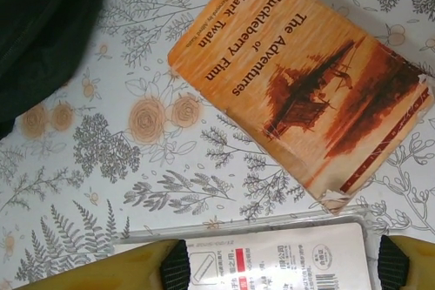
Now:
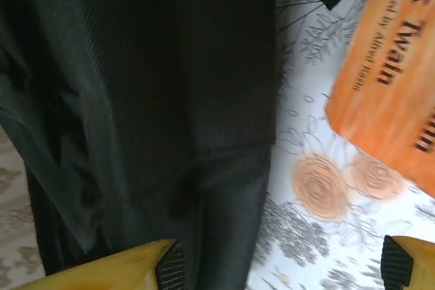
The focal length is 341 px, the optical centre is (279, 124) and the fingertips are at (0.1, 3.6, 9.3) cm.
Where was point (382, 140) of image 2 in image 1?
[191, 72]
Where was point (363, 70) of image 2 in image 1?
[193, 38]
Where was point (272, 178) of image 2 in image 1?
[115, 113]
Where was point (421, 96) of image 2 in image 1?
[216, 54]
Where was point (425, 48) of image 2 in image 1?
[223, 34]
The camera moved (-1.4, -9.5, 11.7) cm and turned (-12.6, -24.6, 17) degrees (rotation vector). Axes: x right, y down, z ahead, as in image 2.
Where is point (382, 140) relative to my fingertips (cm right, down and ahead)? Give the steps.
Match in image 1: (191, 72)
Lens distortion: small
Corrected for the turn = (191, 72) rotated by (12.6, 24.6, -17) degrees = (314, 1)
Parallax in y = 1 - 140 = -139 px
Pixels from centre = 1 - 124 = -123 px
Depth = (focal length × move down - pixels from centre × move ahead) / parallax = (341 × (-9.5) - (-123) × 11.7) / (-139) = (-3239.5 - (-1439.1)) / (-139) = -1800.4 / (-139) = 13.0 cm
Right of the camera = (x - centre x) × depth / focal length = (382 - 279) × 13.0 / 341 = 3.9 cm
Down from the camera = (y - centre y) × depth / focal length = (140 - 124) × 13.0 / 341 = 0.6 cm
From the fingertips = (right, down, depth) - fingertips = (3.9, 0.6, 13.0) - (0.1, 3.6, 9.3) = (3.8, -3.0, 3.7) cm
Between the fingers? no
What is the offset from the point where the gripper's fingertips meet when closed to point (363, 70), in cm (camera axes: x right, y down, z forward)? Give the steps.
Match in image 1: (193, 38)
Lens distortion: small
Corrected for the turn = (193, 38) rotated by (12.6, 24.6, -17) degrees = (305, -35)
Parallax in y = -35 - 70 = -105 px
Pixels from centre = -35 - 124 = -159 px
Depth = (focal length × move down - pixels from centre × move ahead) / parallax = (341 × (-9.5) - (-159) × 11.7) / (-105) = (-3239.5 - (-1860.3)) / (-105) = -1379.2 / (-105) = 13.1 cm
Right of the camera = (x - centre x) × depth / focal length = (363 - 279) × 13.1 / 341 = 3.2 cm
Down from the camera = (y - centre y) × depth / focal length = (70 - 124) × 13.1 / 341 = -2.1 cm
From the fingertips = (right, down, depth) - fingertips = (3.2, -2.1, 13.1) - (0.1, 3.6, 9.3) = (3.1, -5.7, 3.8) cm
Between the fingers? no
